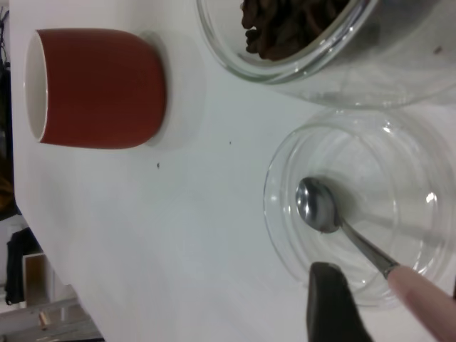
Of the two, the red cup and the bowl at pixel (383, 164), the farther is the red cup.
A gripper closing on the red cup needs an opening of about 4.3 inches.
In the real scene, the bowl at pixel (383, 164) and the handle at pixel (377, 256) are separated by 1.6 inches, point to point.
